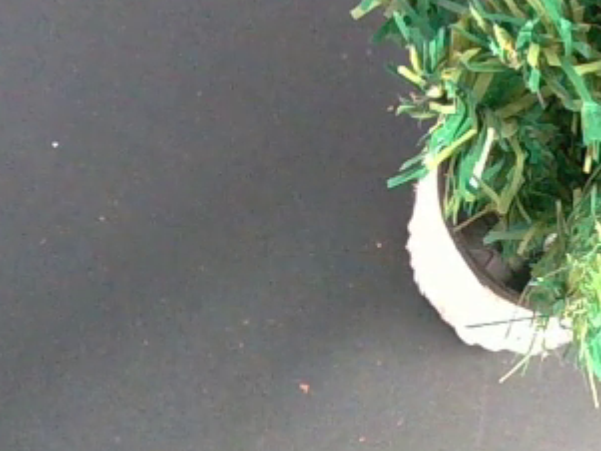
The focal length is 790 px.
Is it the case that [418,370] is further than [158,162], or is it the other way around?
[158,162]

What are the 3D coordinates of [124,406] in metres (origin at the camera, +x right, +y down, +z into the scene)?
(-0.065, 0.068, 0.300)

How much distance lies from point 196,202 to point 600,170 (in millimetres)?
204

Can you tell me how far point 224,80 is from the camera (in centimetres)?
35.6

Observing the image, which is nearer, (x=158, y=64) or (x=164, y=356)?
(x=164, y=356)

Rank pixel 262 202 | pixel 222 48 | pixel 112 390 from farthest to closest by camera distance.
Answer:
pixel 222 48 → pixel 262 202 → pixel 112 390

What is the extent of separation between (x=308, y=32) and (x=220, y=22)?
0.04 metres

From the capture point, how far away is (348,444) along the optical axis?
11.91 inches

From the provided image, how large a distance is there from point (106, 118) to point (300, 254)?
9.7 cm

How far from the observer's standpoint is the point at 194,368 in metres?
0.31

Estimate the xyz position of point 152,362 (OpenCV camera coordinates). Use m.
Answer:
(-0.056, 0.053, 0.307)

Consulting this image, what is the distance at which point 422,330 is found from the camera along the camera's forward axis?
323 mm

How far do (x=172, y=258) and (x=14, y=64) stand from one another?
105mm

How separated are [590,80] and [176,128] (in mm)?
234

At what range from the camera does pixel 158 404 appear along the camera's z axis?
0.990 feet

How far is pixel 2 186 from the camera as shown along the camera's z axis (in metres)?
0.33

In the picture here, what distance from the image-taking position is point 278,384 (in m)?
0.31

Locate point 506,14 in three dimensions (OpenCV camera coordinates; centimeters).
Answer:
(3.6, -3.7, 13.8)

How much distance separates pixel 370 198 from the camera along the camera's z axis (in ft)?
1.12

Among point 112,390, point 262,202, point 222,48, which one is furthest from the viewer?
point 222,48

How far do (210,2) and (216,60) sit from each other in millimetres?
29

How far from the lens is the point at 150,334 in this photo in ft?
1.02
